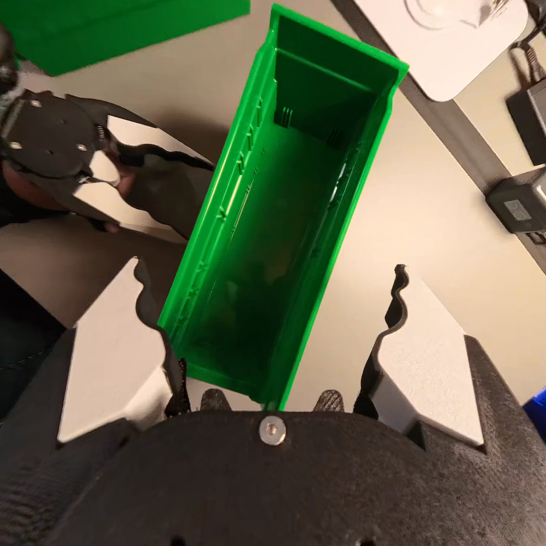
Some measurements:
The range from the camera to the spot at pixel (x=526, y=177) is 29 centimetres.
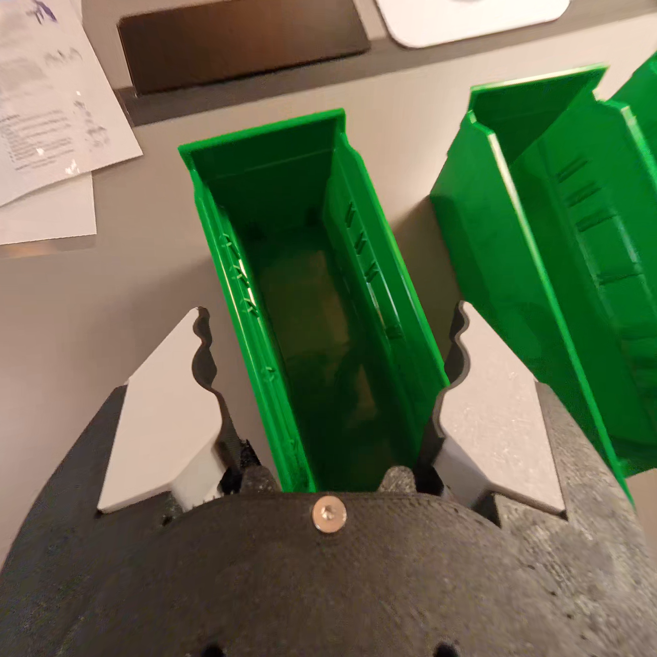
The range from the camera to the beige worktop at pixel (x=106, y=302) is 25 centimetres.
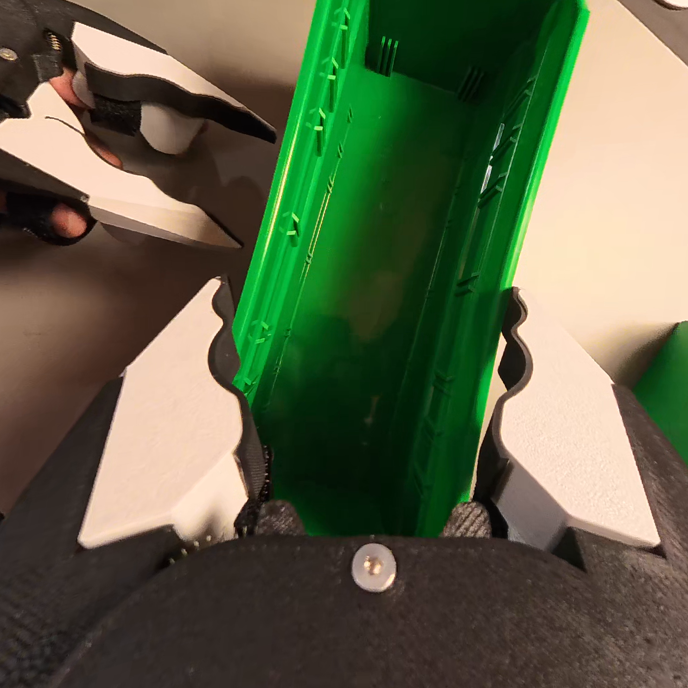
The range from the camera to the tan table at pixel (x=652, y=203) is 25 centimetres.
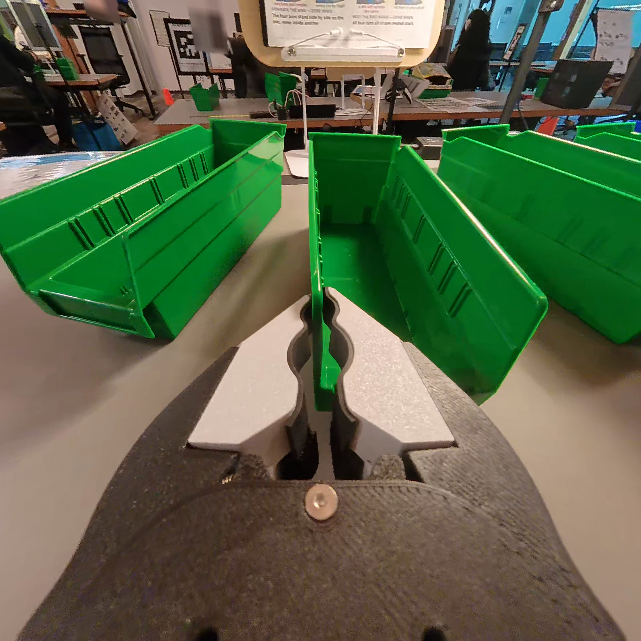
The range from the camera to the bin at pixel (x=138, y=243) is 16 centimetres.
